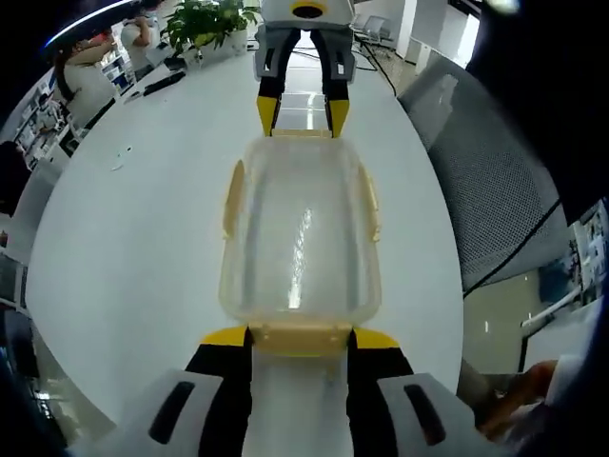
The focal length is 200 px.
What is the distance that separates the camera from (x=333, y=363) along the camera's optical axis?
6.21 inches

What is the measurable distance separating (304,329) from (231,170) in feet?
0.708

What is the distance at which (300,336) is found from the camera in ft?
0.343

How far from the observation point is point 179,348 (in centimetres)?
15.6

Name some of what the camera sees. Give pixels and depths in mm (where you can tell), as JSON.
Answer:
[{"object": "yellow end latch", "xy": [301, 335], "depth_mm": 105}, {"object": "clear plastic container", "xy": [301, 238]}, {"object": "white counter", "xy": [132, 257], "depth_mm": 193}, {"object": "grey mesh chair", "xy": [495, 191]}, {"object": "potted plant", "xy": [211, 21]}]

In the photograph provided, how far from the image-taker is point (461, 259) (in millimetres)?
204

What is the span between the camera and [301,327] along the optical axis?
0.105 metres

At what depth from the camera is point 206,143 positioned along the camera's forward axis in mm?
269

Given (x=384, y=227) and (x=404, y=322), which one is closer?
(x=404, y=322)

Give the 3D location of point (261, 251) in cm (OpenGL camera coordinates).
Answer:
(-3.6, -1.5, -17.8)

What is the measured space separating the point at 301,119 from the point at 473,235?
313 millimetres

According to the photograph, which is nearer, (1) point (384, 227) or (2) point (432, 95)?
(1) point (384, 227)

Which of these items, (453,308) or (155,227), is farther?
(155,227)

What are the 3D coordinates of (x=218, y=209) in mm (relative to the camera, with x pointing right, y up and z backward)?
(-97, 30, -219)

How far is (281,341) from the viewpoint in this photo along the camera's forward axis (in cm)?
10.5

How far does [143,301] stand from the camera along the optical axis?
0.566ft

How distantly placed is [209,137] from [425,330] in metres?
0.398

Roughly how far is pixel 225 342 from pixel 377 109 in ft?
1.379
